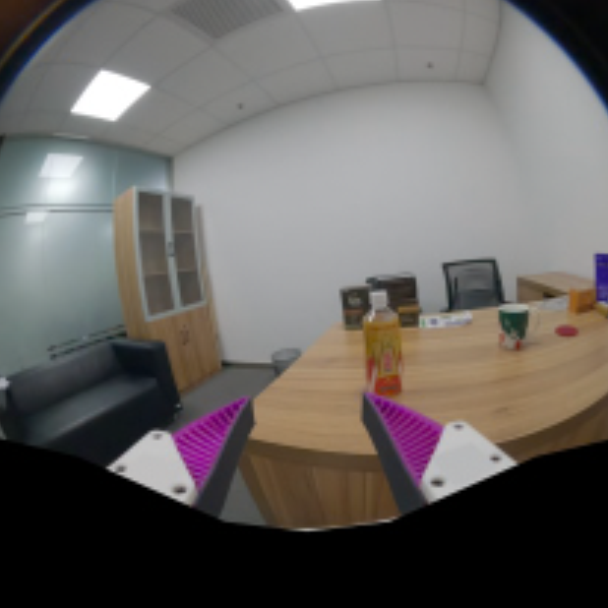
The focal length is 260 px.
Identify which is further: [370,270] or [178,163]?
[178,163]

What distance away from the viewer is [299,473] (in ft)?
1.151

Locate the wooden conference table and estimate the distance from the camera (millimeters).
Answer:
[479,391], 350 millimeters

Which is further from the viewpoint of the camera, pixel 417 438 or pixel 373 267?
pixel 373 267

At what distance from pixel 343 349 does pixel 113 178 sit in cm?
262.8

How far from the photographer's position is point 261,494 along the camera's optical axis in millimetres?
408

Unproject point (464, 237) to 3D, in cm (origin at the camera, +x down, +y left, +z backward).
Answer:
(-52.6, -129.2, -173.0)

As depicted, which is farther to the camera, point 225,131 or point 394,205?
point 225,131

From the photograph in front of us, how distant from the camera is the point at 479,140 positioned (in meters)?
1.461

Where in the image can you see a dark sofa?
(81,399)

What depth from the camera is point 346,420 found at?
37.3 cm

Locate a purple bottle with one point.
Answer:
(603, 275)

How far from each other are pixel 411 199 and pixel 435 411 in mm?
1901

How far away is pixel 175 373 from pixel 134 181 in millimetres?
2000

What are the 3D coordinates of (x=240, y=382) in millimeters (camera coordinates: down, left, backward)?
(743, 602, -2321)

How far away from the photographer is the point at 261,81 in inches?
58.60

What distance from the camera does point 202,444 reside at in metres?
0.092

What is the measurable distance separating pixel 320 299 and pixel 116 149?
2638 millimetres

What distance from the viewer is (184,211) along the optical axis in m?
2.218

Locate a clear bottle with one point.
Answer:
(385, 346)

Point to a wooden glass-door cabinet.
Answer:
(169, 287)

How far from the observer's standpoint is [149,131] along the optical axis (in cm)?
173.8
